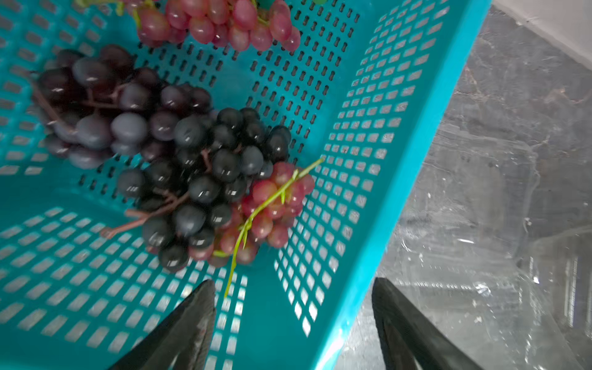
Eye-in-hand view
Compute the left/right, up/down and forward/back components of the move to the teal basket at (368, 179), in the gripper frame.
In the tool frame, the offset from the fingertips to the teal basket at (368, 179) is 4.8 cm right, 2.5 cm up and 5.9 cm forward.
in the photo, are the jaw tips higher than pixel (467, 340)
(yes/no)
Yes.
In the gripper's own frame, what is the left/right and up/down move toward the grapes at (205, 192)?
The alignment correction needed for the grapes at (205, 192) in the tool frame is 5.5 cm left and 2.2 cm up.
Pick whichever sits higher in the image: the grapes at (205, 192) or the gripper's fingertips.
In the image, the grapes at (205, 192) appears higher than the gripper's fingertips.
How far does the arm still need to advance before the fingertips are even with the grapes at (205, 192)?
Ignoring sideways offset, the grapes at (205, 192) is ahead of the fingertips along the gripper's axis by 4.8 cm.
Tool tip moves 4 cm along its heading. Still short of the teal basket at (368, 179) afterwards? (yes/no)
Yes
